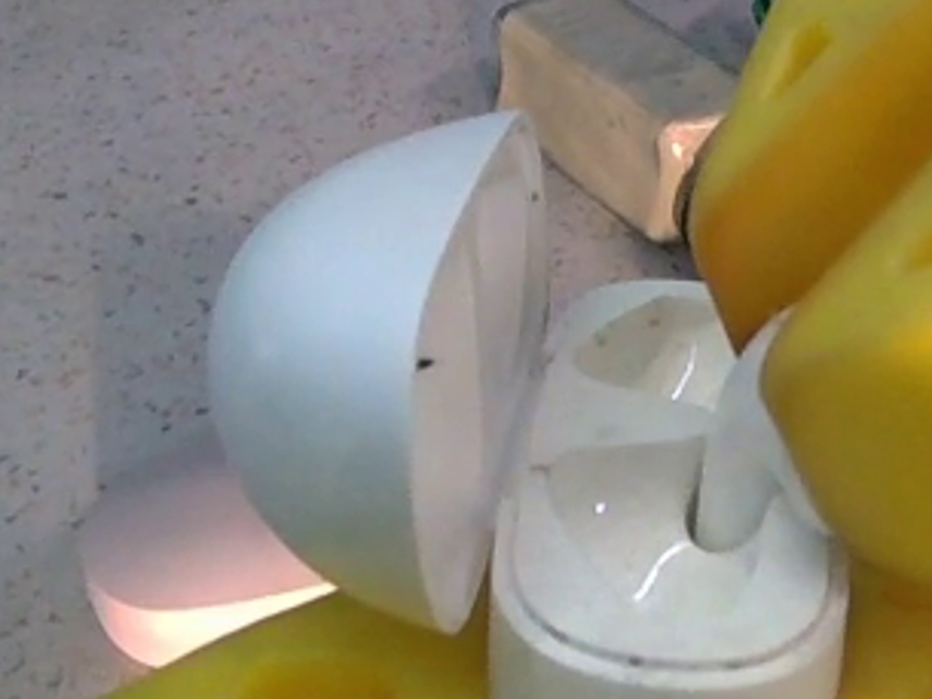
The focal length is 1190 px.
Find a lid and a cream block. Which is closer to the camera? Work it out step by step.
Lid: at (365, 364), depth ≈ 5.8 cm
Cream block: at (618, 90), depth ≈ 33.0 cm
Comparison: 5.8 < 33.0
Closer: lid
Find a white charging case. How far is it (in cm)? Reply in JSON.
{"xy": [661, 673], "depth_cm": 5.8}
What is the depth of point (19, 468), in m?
0.258
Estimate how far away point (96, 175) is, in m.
0.344
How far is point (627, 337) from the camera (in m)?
0.088
